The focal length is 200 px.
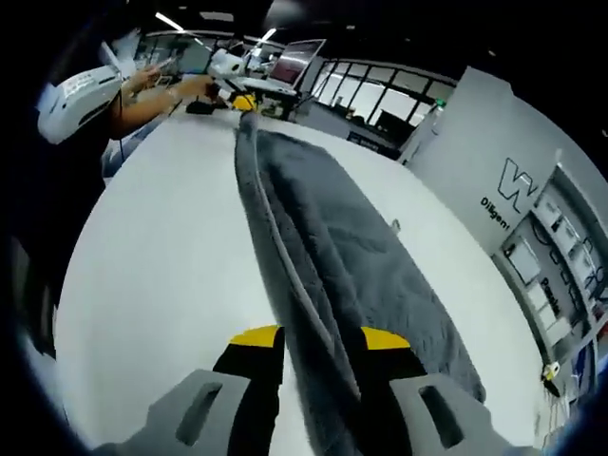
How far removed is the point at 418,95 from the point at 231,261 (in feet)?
14.314

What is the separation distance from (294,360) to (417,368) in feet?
0.330

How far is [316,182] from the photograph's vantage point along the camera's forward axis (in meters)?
0.367

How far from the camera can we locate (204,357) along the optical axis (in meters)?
0.107

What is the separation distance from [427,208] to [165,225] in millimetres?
725

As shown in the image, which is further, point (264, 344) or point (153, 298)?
point (153, 298)

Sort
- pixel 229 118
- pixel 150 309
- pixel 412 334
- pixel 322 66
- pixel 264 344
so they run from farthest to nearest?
pixel 322 66, pixel 229 118, pixel 412 334, pixel 150 309, pixel 264 344

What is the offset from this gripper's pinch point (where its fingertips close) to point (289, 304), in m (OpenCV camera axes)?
(-0.034, 0.005, 0.042)

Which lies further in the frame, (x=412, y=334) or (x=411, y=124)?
(x=411, y=124)

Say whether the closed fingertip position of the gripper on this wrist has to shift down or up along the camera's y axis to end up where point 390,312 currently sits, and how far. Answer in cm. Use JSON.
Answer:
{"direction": "down", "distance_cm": 3.1}

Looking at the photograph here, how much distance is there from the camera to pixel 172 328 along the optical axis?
11.0cm

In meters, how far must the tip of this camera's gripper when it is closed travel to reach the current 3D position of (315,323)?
0.036

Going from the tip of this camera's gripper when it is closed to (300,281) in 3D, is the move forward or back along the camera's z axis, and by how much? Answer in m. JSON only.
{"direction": "forward", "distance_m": 0.059}

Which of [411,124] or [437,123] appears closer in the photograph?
[437,123]

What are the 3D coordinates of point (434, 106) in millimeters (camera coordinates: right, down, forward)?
(1589, -1722, 1898)

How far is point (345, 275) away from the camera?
20.5 centimetres

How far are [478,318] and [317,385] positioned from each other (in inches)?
14.48

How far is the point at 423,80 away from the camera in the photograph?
8.557 ft

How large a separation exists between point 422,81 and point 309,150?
4137 millimetres

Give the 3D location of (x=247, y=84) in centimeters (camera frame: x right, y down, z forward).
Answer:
(-23.0, -52.3, 51.4)

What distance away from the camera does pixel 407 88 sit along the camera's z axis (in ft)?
9.796

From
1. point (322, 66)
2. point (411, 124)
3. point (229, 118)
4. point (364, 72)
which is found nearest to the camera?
point (229, 118)

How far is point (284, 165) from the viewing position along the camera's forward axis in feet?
1.192

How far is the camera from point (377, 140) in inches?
90.38

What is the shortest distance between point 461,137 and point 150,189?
2995 mm

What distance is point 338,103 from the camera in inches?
98.87

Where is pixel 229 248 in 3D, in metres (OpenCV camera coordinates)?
(-0.084, 0.012, 0.187)
